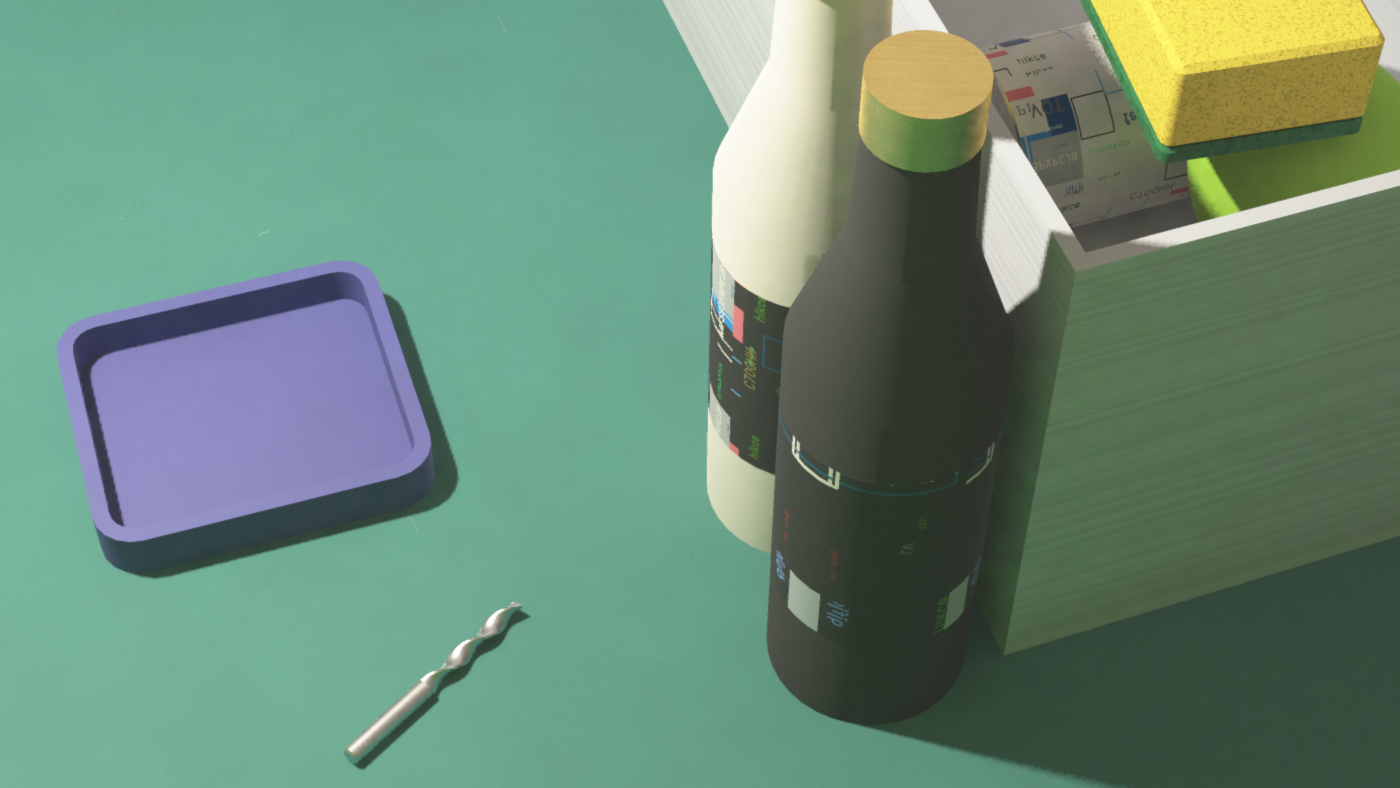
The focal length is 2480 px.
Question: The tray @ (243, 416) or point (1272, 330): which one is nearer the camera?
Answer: point (1272, 330)

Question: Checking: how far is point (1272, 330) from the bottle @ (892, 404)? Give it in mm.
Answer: 116

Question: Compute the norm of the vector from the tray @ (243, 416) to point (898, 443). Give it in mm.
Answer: 260

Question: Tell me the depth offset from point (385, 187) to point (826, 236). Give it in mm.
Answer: -209

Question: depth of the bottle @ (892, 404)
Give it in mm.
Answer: 619

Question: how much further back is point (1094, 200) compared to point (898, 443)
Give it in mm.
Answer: 192

